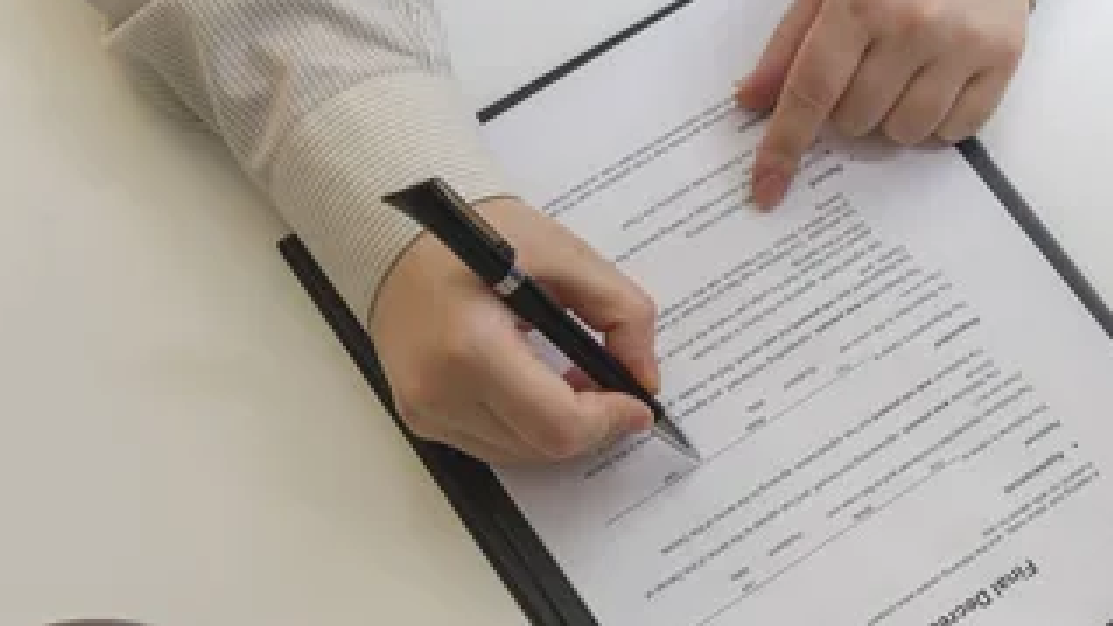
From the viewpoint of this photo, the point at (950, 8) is 107.5 cm away.
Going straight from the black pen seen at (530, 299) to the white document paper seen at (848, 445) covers 13.0 cm.
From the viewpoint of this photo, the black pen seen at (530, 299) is 99.5 cm away.
